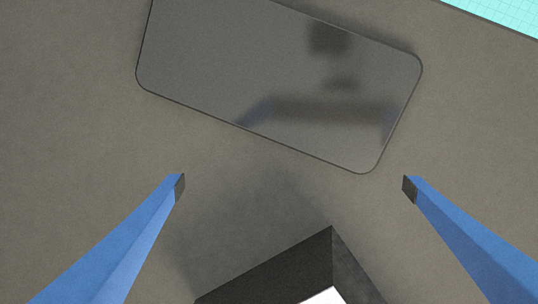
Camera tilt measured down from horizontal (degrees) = 71 deg
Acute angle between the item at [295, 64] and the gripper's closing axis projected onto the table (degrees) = 20 deg
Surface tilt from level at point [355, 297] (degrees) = 90 deg
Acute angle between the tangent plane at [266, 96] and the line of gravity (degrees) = 90 deg
